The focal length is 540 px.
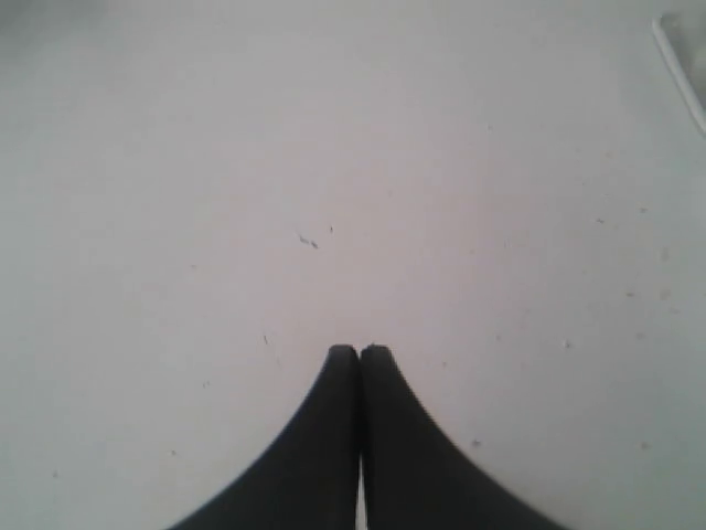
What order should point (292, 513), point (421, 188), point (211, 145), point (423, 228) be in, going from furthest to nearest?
point (211, 145), point (421, 188), point (423, 228), point (292, 513)

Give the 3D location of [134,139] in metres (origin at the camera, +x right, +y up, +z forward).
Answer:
(-0.166, 0.077, 0.416)

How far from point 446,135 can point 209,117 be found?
18.7 centimetres

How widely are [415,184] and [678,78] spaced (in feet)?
0.751

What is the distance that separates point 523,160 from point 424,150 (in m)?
0.067

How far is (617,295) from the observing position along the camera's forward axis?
28.3cm

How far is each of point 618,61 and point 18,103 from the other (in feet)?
1.651

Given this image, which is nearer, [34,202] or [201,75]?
[34,202]

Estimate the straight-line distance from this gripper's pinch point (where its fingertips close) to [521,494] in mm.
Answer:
135

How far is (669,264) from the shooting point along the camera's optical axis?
29.6cm

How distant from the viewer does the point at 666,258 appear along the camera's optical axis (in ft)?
0.981

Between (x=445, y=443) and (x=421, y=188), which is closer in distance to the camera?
(x=445, y=443)

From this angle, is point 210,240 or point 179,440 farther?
point 210,240

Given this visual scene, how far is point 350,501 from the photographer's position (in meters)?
0.066

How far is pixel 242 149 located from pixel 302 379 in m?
0.200

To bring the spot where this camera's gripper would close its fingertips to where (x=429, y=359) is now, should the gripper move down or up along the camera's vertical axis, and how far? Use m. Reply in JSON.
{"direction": "down", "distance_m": 0.026}

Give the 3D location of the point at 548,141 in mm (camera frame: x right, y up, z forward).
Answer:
(137, 69, 381)

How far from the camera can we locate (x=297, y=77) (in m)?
0.466

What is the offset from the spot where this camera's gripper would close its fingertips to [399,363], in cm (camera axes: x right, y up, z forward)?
(2.1, -2.7, 14.2)

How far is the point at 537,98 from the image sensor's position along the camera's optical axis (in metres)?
0.419

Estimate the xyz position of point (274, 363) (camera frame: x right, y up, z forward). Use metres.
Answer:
(-0.038, -0.060, 0.266)

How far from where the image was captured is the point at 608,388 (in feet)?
0.808

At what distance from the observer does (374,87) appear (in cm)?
44.6

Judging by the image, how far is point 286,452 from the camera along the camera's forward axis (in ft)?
0.251

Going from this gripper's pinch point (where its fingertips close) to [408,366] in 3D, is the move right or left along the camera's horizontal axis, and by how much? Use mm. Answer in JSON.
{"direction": "right", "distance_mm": 26}

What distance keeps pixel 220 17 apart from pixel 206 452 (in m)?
0.463

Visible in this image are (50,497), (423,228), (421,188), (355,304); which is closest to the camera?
(50,497)
